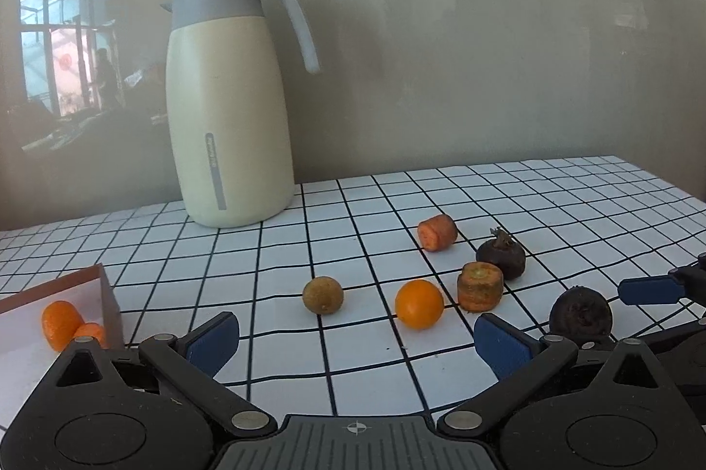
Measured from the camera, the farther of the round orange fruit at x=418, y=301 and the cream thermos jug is the cream thermos jug.
